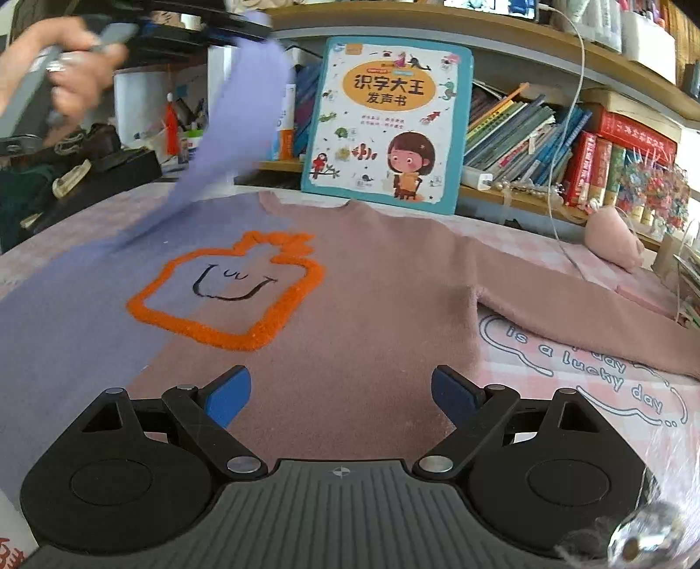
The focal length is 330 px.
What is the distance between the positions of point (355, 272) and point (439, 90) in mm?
345

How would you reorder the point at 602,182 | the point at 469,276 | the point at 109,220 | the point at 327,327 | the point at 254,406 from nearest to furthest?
the point at 254,406
the point at 327,327
the point at 469,276
the point at 109,220
the point at 602,182

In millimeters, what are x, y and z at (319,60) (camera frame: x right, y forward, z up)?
(-37, 491, 426)

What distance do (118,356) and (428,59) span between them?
536mm

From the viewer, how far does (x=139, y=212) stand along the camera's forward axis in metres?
0.42

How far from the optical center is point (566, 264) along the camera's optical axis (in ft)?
1.11

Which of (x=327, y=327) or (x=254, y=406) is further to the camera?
(x=327, y=327)

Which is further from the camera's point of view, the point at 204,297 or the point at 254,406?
the point at 204,297

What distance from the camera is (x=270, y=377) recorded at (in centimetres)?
16.9

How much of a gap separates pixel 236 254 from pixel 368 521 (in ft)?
0.91

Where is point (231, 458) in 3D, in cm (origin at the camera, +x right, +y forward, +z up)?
(-2.2, 5.7, -3.3)

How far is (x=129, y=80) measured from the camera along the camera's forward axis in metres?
0.60

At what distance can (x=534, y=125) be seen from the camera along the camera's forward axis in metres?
0.42

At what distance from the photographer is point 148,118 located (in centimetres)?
71.9

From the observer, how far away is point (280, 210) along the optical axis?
396mm

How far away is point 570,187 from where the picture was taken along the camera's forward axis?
44.0 cm

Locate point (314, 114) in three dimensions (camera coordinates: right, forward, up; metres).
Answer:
(-0.040, 0.468, 0.286)

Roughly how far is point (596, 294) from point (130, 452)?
377 millimetres

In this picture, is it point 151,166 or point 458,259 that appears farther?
point 151,166

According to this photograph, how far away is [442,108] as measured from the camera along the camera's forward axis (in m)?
0.41

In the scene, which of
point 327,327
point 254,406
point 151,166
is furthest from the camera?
point 151,166

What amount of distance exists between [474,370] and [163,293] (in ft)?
0.75

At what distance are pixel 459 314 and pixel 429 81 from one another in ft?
1.28
